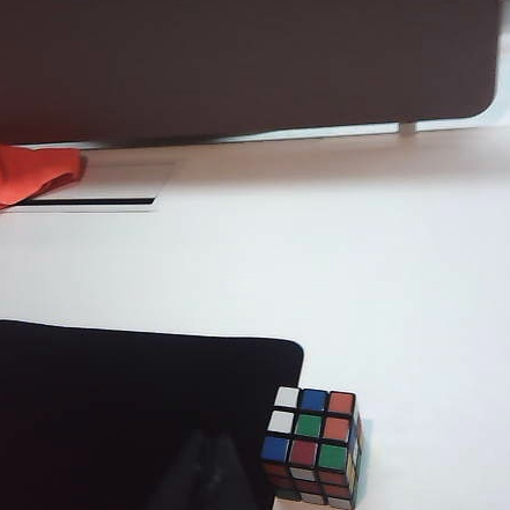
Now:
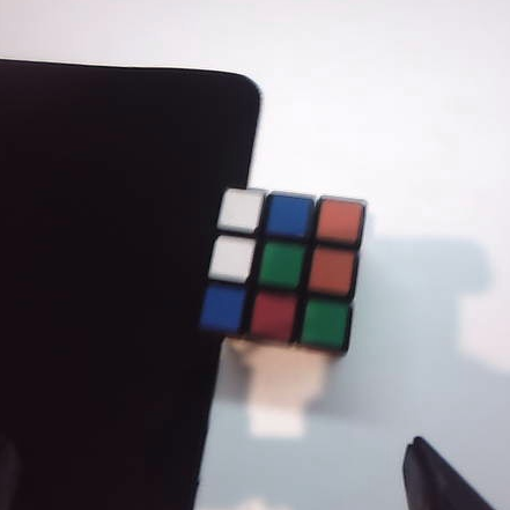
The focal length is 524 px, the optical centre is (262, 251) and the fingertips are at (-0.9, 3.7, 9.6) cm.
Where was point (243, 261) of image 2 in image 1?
[287, 423]
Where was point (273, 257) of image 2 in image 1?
[304, 420]
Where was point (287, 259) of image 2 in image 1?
[312, 422]
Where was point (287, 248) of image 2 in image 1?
[312, 416]
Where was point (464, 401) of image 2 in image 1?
out of view
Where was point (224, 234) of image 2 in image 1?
[277, 409]
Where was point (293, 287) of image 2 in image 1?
[315, 435]
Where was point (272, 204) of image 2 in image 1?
[304, 393]
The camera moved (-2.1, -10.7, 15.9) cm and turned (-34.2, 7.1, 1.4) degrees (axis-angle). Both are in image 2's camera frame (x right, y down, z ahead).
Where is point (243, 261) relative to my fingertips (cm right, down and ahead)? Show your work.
Same point in image 1: (287, 423)
Lens distortion: small
With the camera's turn undone = (287, 423) rotated by (34.2, -7.1, -1.4) degrees = (220, 100)
Parallax in y = 100 - 261 = -161 px
Pixels from centre = 100 - 251 = -151 px
Depth = (focal length * move down - pixels from centre * move ahead) / parallax = (524 * (-10.7) - (-151) * 15.9) / (-161) = (-5606.8 - (-2400.9)) / (-161) = -3205.9 / (-161) = 19.9 cm
Right of the camera = (x - centre x) * depth / focal length = (243 - 262) * 19.9 / 524 = -0.7 cm
Down from the camera = (y - centre y) * depth / focal length = (261 - 251) * 19.9 / 524 = 0.4 cm
From the fingertips = (right, down, depth) - fingertips = (-0.7, 0.4, 19.9) - (-0.9, 3.7, 9.6) = (0.2, -3.3, 10.3) cm
Between the fingers? no
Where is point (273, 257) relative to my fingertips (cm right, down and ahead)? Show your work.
Same point in image 1: (304, 420)
Lens distortion: small
With the camera's turn undone = (304, 420) rotated by (34.2, -7.1, -1.4) degrees = (237, 97)
Parallax in y = 97 - 257 = -160 px
Pixels from centre = 97 - 251 = -154 px
Depth = (focal length * move down - pixels from centre * move ahead) / parallax = (524 * (-10.7) - (-154) * 15.9) / (-160) = (-5606.8 - (-2448.6)) / (-160) = -3158.2 / (-160) = 19.7 cm
Right of the camera = (x - centre x) * depth / focal length = (273 - 262) * 19.7 / 524 = 0.4 cm
Down from the camera = (y - centre y) * depth / focal length = (257 - 251) * 19.7 / 524 = 0.2 cm
From the fingertips = (right, down, depth) - fingertips = (0.4, 0.2, 19.7) - (-0.9, 3.7, 9.6) = (1.3, -3.5, 10.1) cm
Between the fingers? no
